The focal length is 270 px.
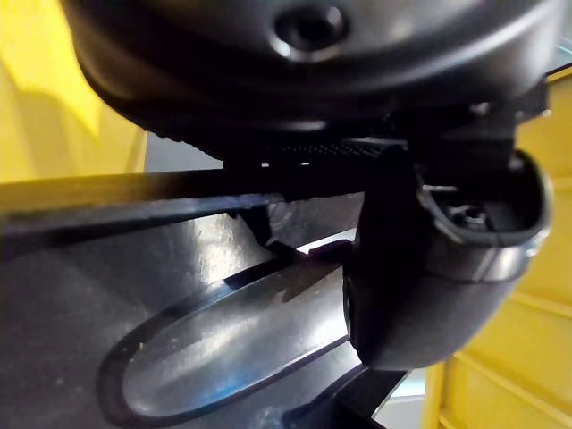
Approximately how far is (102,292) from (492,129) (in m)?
0.090

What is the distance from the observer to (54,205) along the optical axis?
0.052m

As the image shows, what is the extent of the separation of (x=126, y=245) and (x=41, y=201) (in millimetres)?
17

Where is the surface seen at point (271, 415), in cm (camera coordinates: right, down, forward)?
(-1.1, 7.7, 11.0)

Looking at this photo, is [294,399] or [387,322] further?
[294,399]

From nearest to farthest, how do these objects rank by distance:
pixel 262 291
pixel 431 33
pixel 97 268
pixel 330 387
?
pixel 431 33, pixel 97 268, pixel 262 291, pixel 330 387

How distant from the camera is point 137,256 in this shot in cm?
6.3

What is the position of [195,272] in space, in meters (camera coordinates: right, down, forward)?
(-0.027, 0.012, 0.071)

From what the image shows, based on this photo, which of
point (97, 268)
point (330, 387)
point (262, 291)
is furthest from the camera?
point (330, 387)

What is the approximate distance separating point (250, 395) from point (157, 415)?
0.100 feet

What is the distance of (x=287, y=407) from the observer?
4.45 inches

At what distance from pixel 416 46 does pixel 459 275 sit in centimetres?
4.1

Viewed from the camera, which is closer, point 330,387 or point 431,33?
point 431,33

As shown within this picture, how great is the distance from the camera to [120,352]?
0.069 m

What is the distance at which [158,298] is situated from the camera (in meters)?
0.069

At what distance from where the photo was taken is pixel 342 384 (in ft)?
0.401

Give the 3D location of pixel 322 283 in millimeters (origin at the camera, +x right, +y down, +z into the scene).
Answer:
(9, 20, 95)

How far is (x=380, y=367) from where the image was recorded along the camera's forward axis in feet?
0.265

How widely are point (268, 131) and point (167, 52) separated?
0.022m

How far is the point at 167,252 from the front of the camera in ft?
0.217

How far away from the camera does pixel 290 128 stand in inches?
2.15

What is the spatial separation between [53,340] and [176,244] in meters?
0.034
